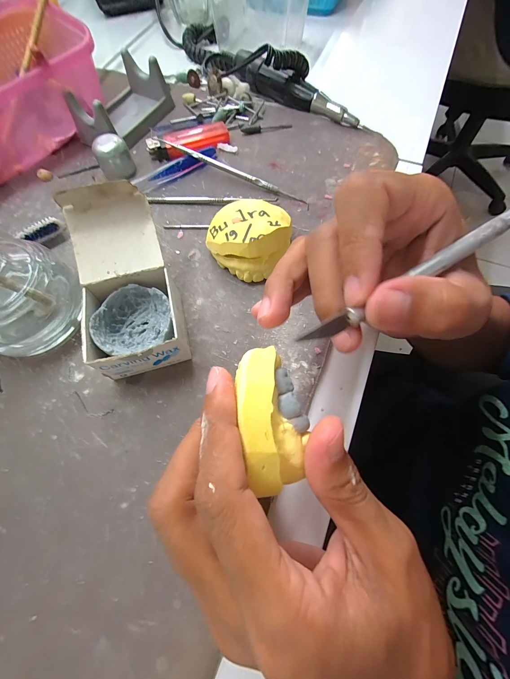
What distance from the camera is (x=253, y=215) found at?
200 mm

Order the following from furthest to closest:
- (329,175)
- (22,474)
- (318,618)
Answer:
(329,175), (22,474), (318,618)

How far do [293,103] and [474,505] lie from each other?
422 millimetres

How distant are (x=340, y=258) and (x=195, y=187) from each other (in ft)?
0.677

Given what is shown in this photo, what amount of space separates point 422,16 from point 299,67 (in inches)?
13.89

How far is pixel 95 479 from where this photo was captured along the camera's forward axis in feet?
0.539

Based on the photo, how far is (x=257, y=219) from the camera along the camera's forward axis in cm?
19.8

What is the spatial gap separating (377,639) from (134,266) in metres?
0.203

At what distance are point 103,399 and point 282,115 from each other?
32.9cm

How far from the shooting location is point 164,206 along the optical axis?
0.824ft

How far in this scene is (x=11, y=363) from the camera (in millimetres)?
195

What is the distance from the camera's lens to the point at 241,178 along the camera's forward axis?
25.5 centimetres

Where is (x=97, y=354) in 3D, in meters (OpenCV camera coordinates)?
(-0.091, 0.008, 0.163)

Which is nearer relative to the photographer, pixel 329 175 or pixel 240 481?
pixel 240 481

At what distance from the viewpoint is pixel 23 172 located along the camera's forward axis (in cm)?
27.4

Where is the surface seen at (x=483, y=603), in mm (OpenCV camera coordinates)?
(153, 177, 188)

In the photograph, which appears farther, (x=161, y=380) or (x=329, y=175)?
(x=329, y=175)

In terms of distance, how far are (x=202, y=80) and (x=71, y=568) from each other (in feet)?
1.550

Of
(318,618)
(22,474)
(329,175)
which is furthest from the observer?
(329,175)

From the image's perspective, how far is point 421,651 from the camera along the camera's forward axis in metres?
0.095

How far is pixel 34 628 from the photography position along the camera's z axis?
13.9 cm

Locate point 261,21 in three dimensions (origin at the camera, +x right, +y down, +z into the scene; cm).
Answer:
(0.8, -38.1, 33.6)

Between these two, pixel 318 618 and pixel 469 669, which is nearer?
pixel 318 618
